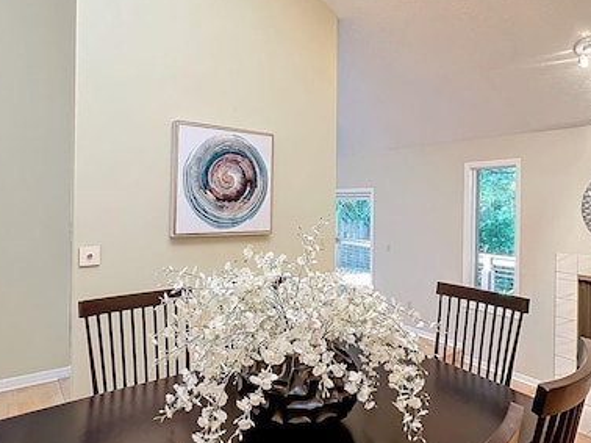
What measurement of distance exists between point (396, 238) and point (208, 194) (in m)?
3.07

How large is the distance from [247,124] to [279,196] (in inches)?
21.2

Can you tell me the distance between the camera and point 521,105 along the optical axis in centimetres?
361

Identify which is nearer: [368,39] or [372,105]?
[368,39]

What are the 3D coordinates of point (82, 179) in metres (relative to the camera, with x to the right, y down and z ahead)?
(-1.15, -0.23, 2.49)

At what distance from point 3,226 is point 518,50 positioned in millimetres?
3929

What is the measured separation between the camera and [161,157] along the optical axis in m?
2.75

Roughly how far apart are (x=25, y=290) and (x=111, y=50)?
215cm

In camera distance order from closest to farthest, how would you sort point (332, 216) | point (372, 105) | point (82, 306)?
point (82, 306) → point (332, 216) → point (372, 105)

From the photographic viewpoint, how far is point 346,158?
240 inches

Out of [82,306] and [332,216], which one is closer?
[82,306]

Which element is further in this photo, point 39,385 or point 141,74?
point 39,385

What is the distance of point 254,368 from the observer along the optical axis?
1.40 metres

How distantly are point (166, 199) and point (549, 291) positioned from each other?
10.7 ft

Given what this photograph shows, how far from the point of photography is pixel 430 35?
3171 millimetres

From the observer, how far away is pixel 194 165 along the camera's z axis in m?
2.83

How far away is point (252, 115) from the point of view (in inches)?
121

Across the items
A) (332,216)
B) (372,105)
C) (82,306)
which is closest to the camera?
(82,306)

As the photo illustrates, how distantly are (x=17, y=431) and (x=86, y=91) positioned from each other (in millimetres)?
1769

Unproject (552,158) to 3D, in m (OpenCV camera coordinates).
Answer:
(2.19, -0.54, 3.86)

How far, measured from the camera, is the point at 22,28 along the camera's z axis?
3513mm

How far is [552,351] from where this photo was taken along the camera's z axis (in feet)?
12.9

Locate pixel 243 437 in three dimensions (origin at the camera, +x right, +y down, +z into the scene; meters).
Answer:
(-0.15, 0.60, 1.32)
